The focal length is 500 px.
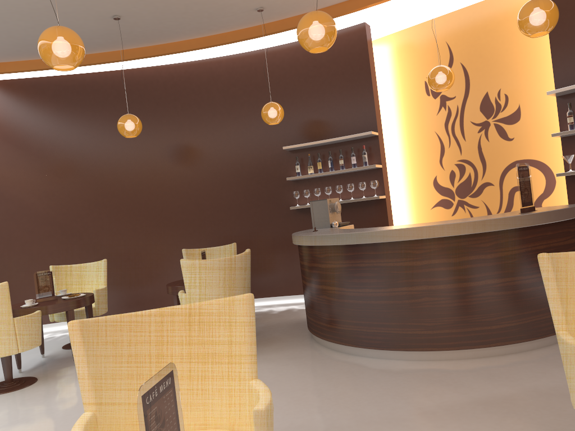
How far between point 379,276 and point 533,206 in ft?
4.79

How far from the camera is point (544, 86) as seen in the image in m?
6.16

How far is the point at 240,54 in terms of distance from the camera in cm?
748

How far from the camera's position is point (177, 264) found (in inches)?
300

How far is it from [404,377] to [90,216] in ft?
18.2

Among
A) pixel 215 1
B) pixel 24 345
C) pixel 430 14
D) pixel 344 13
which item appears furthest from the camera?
pixel 430 14

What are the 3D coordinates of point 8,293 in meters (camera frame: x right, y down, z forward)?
(-2.50, 0.69, 4.45)

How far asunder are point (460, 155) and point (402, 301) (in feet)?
11.6

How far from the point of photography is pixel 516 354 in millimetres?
3945

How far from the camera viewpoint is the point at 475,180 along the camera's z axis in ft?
22.3

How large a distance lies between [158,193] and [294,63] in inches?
112

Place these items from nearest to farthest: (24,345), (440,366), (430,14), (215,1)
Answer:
(440,366), (24,345), (215,1), (430,14)

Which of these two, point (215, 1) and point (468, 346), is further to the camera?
point (215, 1)

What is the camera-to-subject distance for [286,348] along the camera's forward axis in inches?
194

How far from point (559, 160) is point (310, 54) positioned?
3597mm

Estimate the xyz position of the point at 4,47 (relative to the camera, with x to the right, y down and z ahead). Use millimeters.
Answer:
(-3822, -2269, 6718)

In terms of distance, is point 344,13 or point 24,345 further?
point 344,13

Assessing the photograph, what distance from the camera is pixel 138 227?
7601 millimetres

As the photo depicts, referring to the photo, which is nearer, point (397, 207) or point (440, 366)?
point (440, 366)

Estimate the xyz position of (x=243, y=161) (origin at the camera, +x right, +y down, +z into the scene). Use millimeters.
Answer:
(-657, -818, 7513)

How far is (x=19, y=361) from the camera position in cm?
520

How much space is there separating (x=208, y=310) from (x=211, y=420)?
0.46 meters

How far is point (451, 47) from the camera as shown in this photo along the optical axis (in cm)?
686
